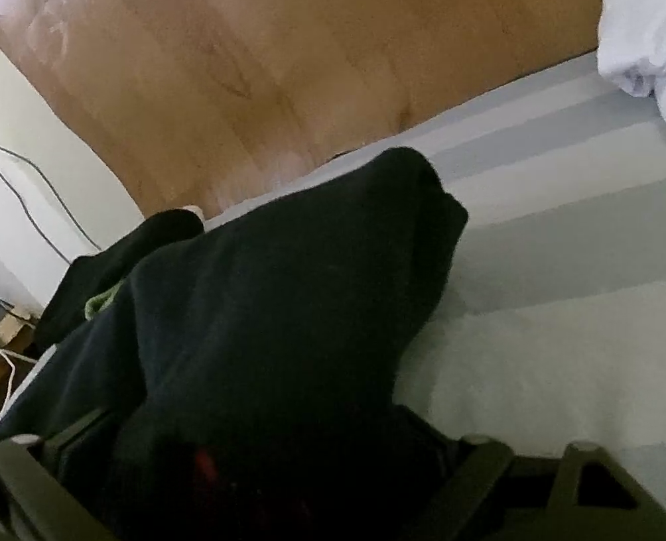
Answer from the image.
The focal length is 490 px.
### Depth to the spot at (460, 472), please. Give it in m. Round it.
0.08

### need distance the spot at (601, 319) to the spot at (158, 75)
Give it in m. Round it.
0.51

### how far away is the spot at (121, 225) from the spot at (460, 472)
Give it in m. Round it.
0.76

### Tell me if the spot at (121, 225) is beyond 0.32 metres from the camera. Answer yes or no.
yes

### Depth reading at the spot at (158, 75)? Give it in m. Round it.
0.50

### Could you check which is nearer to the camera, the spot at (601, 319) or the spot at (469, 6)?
spot at (601, 319)

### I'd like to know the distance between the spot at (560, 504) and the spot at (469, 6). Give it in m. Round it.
0.38

